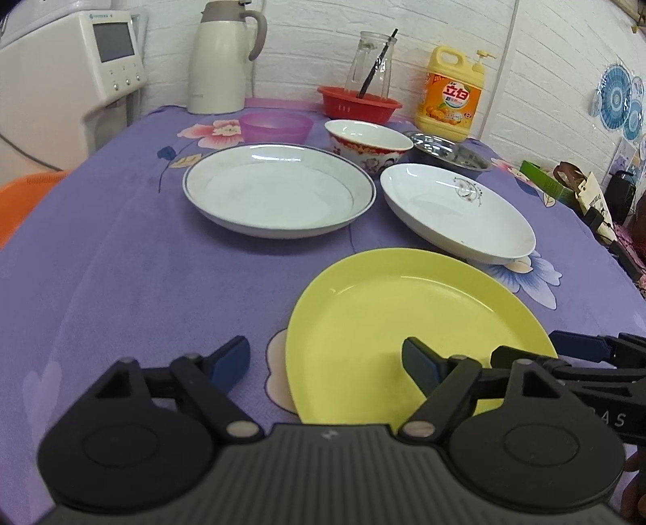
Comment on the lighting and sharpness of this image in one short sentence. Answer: The scene is brightly and evenly lit, and most of it is in clear focus.
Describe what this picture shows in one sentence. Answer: A black gripper is in front of a table set with a yellow plate, white dishes, several bowls, a pitcher-like flask, a glass jar and a yellow jug.
Is the yellow plate located at (416, 323) out past 10 cm from the camera? True or false? Answer: True.
Distance of the flower-print white plate located at (456, 210) from camera < 20 cm? True or false? Answer: False.
Depth to the blue-rimmed white plate located at (279, 194), please. Answer: Depth: 28.1 cm.
Along the viewing direction, how far away is the point at (391, 290)? Answer: Roughly 20.9 cm.
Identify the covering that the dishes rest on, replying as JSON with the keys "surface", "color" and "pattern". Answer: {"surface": "tablecloth", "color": "purple", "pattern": "floral"}
